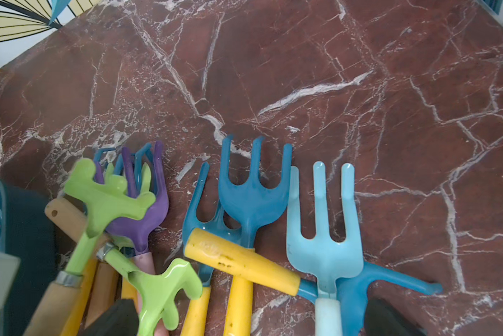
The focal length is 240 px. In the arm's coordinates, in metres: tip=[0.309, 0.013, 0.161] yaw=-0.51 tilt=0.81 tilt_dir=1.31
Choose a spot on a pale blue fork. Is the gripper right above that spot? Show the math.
Pale blue fork: at (320, 252)
Going straight down, the gripper lands at: (284, 283)
Gap right in the image: about 0.031 m
Gap up in the image: about 0.023 m
Image right, in the arm's axes = (cos(yaw), sin(yaw)) = (cos(-0.51), sin(-0.51)) = (0.873, -0.488)
Image up, in the arm's axes = (-sin(yaw), cos(yaw)) = (0.488, 0.873)
Move = gap right * image right + gap up * image up = 0.031 * (0.873, -0.488) + 0.023 * (0.488, 0.873) = (0.038, 0.005) m
New position = tip + move = (0.309, 0.013) + (0.038, 0.005) = (0.347, 0.018) m
Distance to move = sqrt(0.038^2 + 0.005^2) = 0.038 m
Lined up (within 0.02 m)? 0.038 >= 0.02, so no
